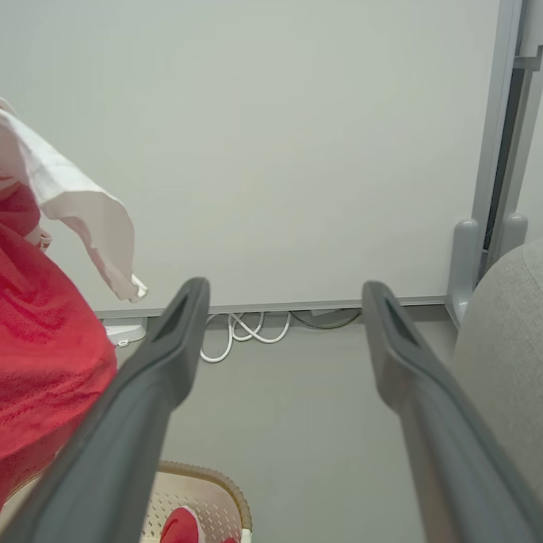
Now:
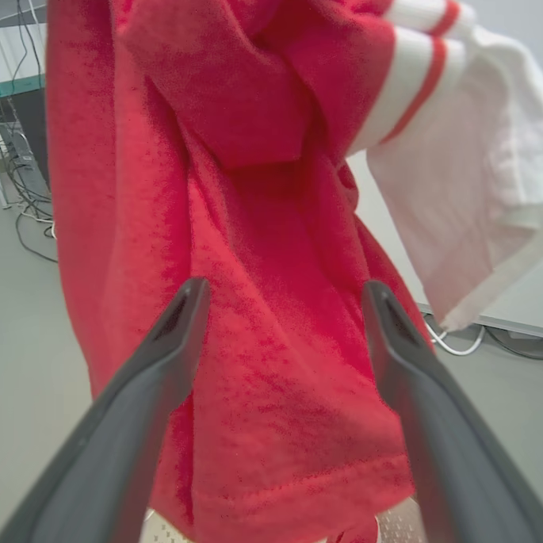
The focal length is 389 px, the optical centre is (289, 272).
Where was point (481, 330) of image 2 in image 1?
[288, 315]
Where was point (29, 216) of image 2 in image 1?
out of view
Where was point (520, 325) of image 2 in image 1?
[311, 303]
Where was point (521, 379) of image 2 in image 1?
[323, 348]
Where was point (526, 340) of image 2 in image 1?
[325, 314]
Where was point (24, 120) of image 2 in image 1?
out of view
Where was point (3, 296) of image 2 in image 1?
out of view
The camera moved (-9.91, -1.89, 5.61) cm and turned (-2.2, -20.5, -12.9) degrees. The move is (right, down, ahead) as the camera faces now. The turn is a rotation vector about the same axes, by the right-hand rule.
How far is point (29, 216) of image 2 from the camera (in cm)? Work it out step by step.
Match in image 1: out of view, so can't triangulate
Depth ≈ 160.1 cm
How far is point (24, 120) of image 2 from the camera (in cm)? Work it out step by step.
Match in image 1: out of view, so can't triangulate
Depth ≈ 147.3 cm
